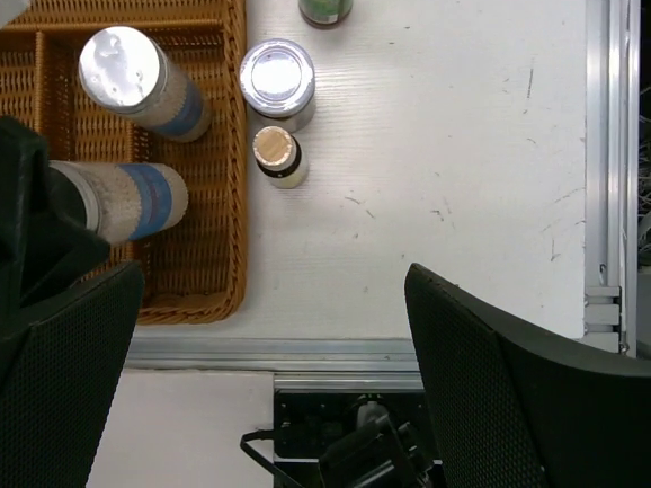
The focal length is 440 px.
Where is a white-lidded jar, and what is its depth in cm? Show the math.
Location: (128, 76)
Endpoints: (129, 120), (164, 51)
Span in pixels = √((164 − 129)² + (120 − 51)²) = 77 px
Physical span ≈ 5.3 cm
Depth = focal length × physical span / span in pixels = 440 × 5.3 / 77 = 30.3 cm
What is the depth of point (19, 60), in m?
0.454
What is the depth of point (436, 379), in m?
0.117
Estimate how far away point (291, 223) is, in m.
0.453
